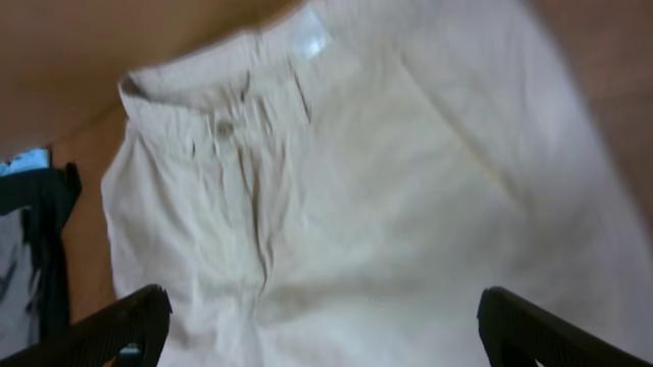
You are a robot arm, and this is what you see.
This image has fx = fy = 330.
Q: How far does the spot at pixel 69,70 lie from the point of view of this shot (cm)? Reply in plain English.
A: Seen from the camera, the spot at pixel 69,70 lies at a depth of 37.5 centimeters.
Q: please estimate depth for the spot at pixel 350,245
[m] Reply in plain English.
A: From the lens, the spot at pixel 350,245 is about 0.283 meters away.
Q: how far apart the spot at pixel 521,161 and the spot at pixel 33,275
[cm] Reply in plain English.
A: distance from the spot at pixel 521,161 to the spot at pixel 33,275 is roughly 72.4 centimeters
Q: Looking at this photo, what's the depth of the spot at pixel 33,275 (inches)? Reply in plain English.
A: In this image, the depth of the spot at pixel 33,275 is roughly 21.7 inches.
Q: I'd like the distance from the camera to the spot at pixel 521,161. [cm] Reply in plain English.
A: From the lens, the spot at pixel 521,161 is about 21.8 centimeters away.
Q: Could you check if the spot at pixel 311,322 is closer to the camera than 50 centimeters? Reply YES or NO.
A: YES.
